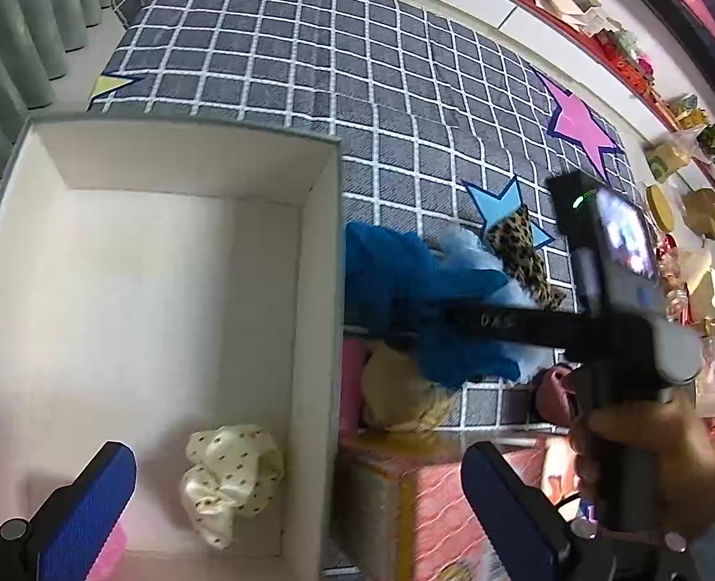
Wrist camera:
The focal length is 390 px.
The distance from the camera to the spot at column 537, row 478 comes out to 16 cm.
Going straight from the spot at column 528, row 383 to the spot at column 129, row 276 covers 36 cm.
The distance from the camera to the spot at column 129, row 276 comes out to 25 cm.
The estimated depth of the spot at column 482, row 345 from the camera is 23 cm.
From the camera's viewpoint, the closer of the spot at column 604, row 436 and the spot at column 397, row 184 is the spot at column 604, row 436.
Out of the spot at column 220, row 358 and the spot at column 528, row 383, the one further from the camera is the spot at column 528, row 383.
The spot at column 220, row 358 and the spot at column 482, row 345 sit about 18 cm from each other.
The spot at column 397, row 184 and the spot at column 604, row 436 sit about 27 cm from each other.
